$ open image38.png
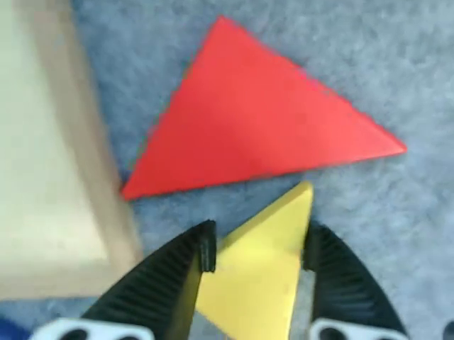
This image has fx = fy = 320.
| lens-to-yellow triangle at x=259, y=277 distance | 0.123 meters |
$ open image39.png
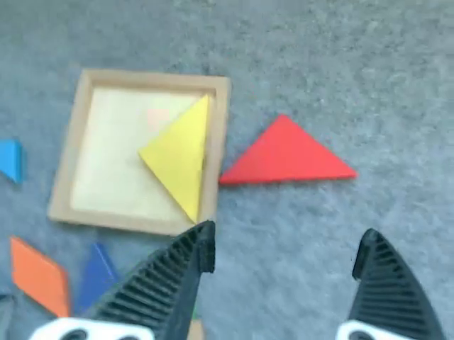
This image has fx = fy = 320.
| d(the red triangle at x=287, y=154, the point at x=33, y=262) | 0.194 meters |
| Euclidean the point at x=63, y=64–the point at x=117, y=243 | 0.162 meters |
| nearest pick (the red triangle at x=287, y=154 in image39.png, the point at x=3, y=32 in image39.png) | the red triangle at x=287, y=154 in image39.png |
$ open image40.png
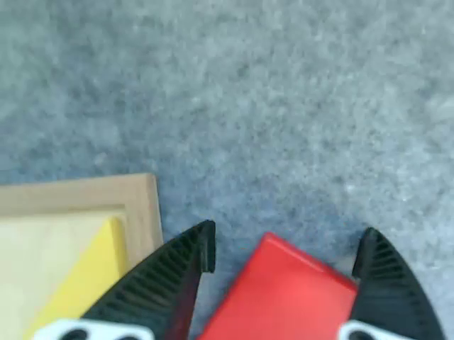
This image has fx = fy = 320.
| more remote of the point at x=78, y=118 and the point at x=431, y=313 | the point at x=78, y=118 |
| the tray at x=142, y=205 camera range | 0.117 meters |
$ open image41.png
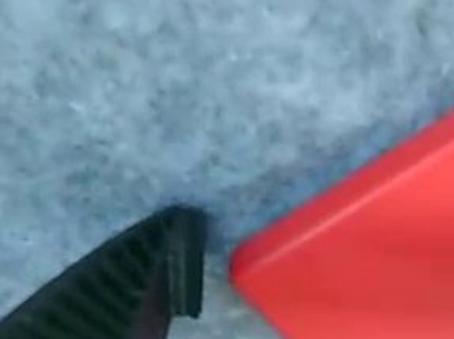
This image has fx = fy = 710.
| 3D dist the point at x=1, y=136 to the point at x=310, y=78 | 0.048 meters |
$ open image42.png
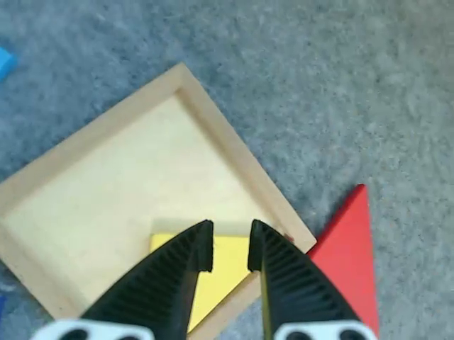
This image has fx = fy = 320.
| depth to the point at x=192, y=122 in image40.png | 0.120 meters |
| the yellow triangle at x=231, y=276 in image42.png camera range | 0.165 meters |
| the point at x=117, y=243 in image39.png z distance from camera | 0.231 meters |
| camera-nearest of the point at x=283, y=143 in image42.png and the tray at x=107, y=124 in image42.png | the tray at x=107, y=124 in image42.png |
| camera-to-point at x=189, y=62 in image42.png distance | 0.175 meters |
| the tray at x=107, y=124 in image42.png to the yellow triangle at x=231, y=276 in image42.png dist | 0.098 meters |
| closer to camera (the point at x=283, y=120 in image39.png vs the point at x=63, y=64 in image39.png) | the point at x=283, y=120 in image39.png |
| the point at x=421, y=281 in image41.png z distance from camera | 0.111 meters |
